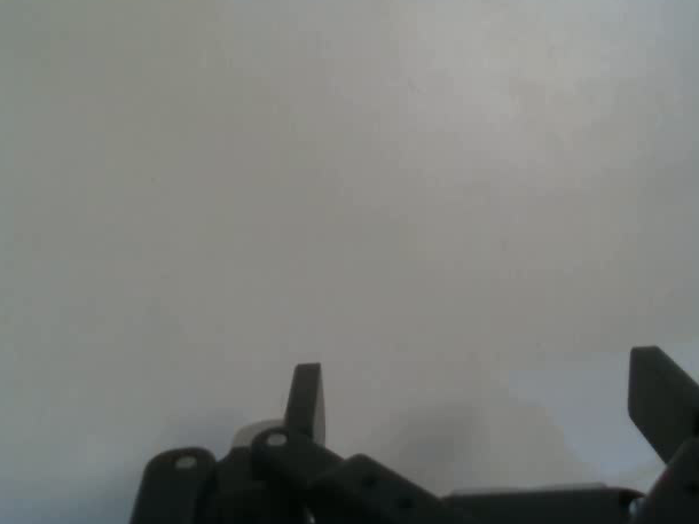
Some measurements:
Operator: Judge whether the spot at pixel x=36, y=319 lies more than 540 mm away from the camera. (Y/N)
Robot: N
Operator: Judge whether the spot at pixel x=622, y=224 lies more than 400 mm away from the camera. (Y/N)
Robot: N
Operator: Judge whether the spot at pixel x=32, y=464 lies more than 100 mm away from the camera. (Y/N)
Robot: Y
